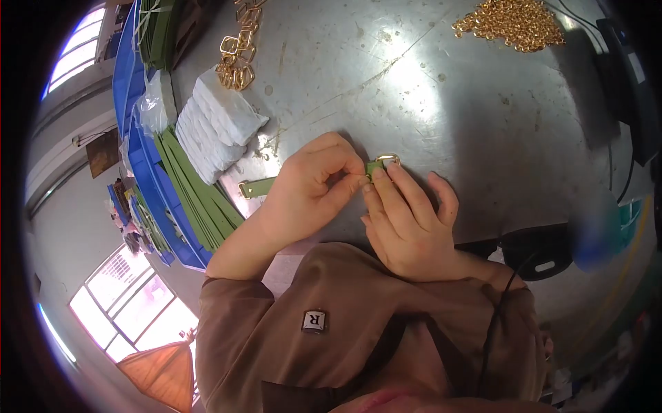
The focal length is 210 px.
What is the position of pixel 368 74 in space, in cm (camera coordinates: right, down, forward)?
(1.9, -13.7, 19.0)

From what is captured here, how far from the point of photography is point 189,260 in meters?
0.655

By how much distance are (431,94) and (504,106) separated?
0.078 meters

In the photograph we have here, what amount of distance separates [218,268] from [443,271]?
310 mm

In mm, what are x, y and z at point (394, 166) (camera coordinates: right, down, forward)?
(48, -41, 220)

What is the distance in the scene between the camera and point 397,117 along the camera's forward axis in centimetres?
20.4

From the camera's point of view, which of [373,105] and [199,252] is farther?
[199,252]

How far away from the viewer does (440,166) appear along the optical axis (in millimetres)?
214

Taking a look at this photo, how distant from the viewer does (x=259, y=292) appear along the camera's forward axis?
0.257 metres

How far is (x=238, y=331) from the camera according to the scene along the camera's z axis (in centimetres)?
18.4

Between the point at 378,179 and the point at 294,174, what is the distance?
3.50 inches

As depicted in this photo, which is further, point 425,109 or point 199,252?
point 199,252

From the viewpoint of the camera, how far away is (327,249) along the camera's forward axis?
0.298 m

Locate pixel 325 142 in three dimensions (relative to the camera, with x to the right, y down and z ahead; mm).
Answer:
(-25, -64, 209)

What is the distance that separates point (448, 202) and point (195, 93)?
396 millimetres

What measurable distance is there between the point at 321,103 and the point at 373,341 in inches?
10.13

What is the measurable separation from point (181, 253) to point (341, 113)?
85.2 centimetres

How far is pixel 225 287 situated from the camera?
0.824 feet

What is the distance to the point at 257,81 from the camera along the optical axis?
238 millimetres

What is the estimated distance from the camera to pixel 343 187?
219 mm
